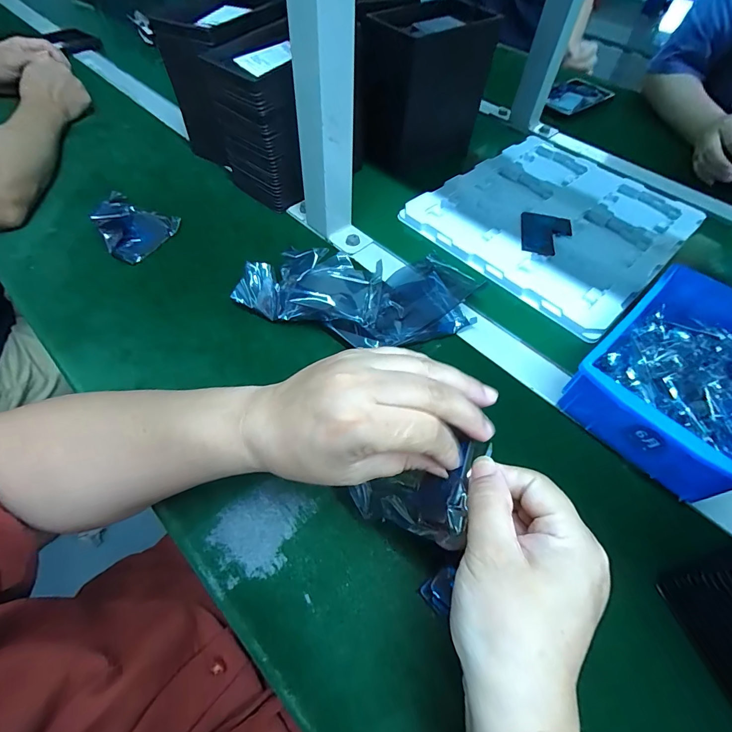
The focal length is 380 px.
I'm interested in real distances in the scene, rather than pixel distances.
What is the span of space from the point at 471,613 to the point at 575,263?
428 mm

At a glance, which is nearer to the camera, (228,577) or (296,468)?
(296,468)

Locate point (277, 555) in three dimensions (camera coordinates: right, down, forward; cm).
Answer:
(-6.1, 13.1, 26.3)

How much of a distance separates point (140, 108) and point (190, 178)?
25.4cm

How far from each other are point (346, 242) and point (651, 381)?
0.337 meters

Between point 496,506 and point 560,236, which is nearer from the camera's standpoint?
point 496,506

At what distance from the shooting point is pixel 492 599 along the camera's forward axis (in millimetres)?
159

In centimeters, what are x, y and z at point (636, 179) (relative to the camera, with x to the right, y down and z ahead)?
(40.9, -28.3, 57.7)

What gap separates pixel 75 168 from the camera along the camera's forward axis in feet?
1.718

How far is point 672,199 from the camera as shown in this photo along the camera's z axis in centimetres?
54.7

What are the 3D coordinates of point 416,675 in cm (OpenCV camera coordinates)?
(3.0, 18.6, 23.0)

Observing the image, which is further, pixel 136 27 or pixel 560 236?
pixel 136 27

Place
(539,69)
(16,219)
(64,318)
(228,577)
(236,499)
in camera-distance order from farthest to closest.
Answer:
(539,69), (16,219), (64,318), (236,499), (228,577)

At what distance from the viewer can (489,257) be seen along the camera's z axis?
1.480 ft

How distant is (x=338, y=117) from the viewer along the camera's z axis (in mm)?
361

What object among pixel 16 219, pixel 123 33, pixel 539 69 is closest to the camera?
pixel 16 219

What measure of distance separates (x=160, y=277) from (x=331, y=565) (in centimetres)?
34.8

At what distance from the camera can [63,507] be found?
0.231 m

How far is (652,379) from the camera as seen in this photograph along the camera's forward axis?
0.319m

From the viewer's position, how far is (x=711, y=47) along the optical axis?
0.667 meters

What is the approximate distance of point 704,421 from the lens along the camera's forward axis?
301mm

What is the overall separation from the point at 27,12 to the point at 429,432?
4.557ft
